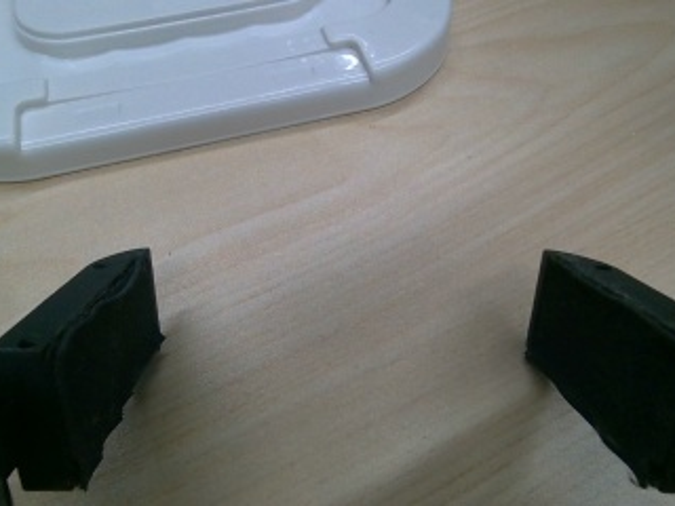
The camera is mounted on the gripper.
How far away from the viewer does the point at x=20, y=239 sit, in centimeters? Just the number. 10.9
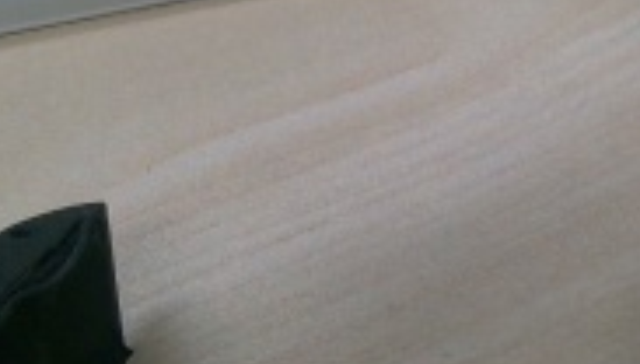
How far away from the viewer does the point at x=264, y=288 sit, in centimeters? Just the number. 10.7
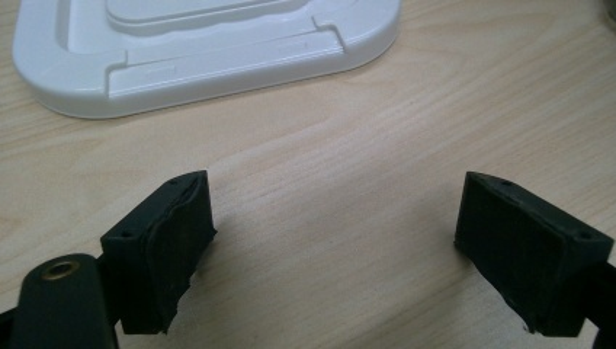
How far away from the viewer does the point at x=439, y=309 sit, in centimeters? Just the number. 9.3
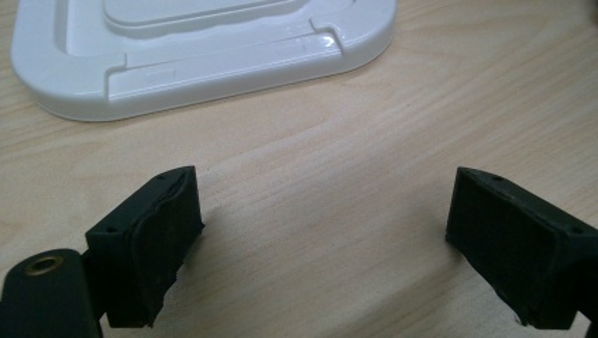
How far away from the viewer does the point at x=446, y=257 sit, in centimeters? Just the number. 9.8
